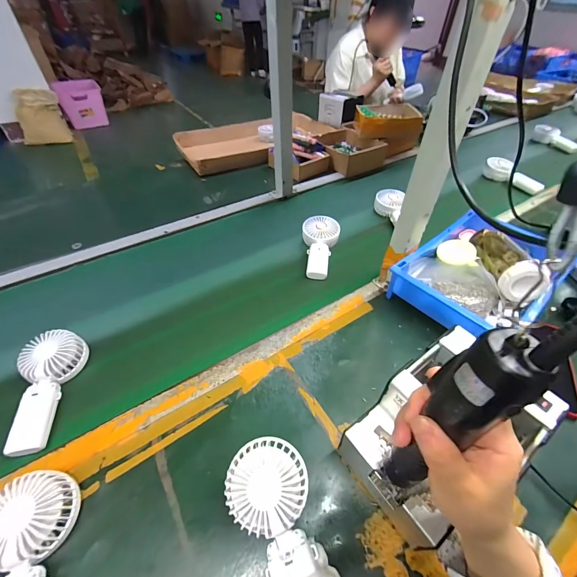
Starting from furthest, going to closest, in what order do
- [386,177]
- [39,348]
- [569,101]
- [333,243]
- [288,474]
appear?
[569,101] > [386,177] > [333,243] > [39,348] > [288,474]

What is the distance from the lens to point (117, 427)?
419 millimetres

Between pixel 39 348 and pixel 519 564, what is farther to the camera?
pixel 39 348

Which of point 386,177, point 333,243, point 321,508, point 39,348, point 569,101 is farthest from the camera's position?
point 569,101

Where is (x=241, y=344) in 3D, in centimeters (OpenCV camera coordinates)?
(-9.2, 10.8, 56.5)

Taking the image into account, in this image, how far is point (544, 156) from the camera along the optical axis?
44.70 inches

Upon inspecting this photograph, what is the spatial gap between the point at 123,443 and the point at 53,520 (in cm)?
9.6

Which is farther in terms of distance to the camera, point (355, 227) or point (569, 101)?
point (569, 101)

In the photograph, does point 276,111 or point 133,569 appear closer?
point 133,569

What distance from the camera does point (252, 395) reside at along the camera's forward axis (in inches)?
17.85

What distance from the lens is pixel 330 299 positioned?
0.612m

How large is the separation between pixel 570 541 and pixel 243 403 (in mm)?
426

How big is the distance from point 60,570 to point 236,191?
83.2cm

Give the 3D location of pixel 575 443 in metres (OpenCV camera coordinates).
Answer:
(0.392, 0.211, 0.399)

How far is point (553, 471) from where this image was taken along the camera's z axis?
0.368 meters

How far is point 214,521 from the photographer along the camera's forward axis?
0.343m

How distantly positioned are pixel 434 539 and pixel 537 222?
79.2 cm

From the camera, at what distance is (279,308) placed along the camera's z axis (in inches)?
23.35

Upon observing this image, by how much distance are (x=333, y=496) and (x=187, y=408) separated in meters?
0.233

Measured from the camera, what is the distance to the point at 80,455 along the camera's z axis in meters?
0.387

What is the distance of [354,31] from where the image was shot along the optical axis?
4.204 ft

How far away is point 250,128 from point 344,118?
356 mm

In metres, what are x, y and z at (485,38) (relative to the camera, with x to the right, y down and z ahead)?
(0.214, -0.271, 0.317)
